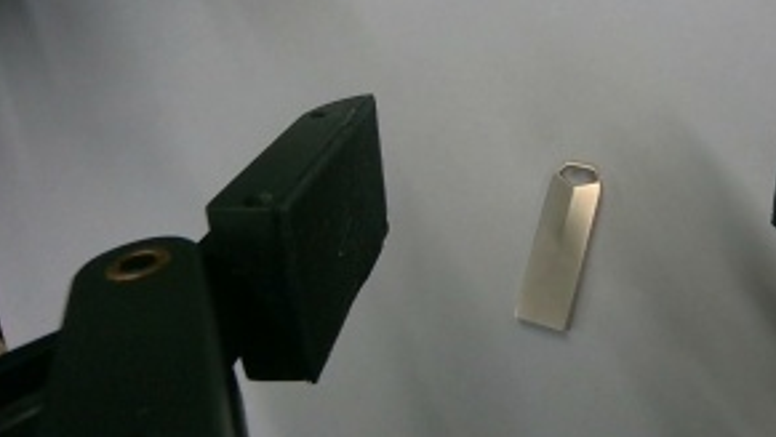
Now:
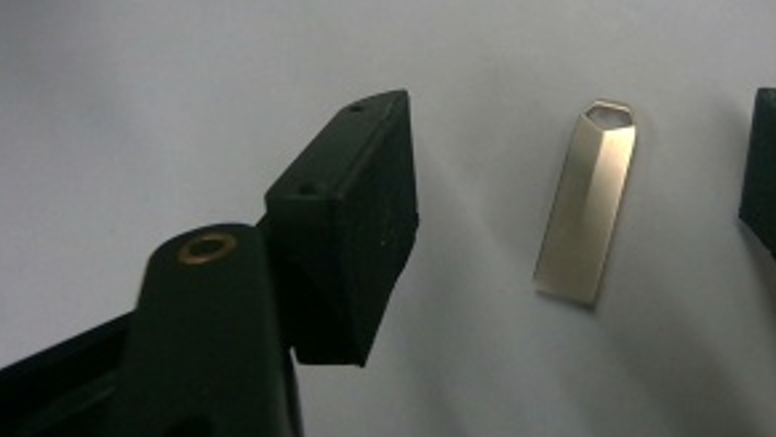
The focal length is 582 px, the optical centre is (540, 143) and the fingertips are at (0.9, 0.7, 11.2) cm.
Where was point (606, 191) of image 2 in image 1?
[575, 234]
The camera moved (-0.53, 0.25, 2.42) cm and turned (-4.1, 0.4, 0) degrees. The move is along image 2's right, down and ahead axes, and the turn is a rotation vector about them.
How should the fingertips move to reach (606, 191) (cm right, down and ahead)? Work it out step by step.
Match in image 1: (575, 234)
Lens distortion: small
With the camera's turn undone = (575, 234) rotated by (4.1, -0.4, 0) degrees = (571, 192)
Parallax in x = 571 - 606 = -35 px
Pixels from centre = 571 - 540 = 31 px
Depth = (focal length · move right - pixels from centre · move ahead) / parallax = (582 · (-0.53) - 31 · 2.42) / (-35) = (-308.46 - 75.02) / (-35) = -383.48 / (-35) = 11.0 cm
Right of the camera = (x - centre x) · depth / focal length = (606 - 540) · 11.0 / 582 = 1.2 cm
Down from the camera = (y - centre y) · depth / focal length = (191 - 143) · 11.0 / 582 = 0.9 cm
From the fingertips = (right, down, depth) - fingertips = (1.2, 0.9, 11.0) - (0.9, 0.7, 11.2) = (0.3, 0.2, -0.2) cm
Would closing now pinch that exact spot? yes
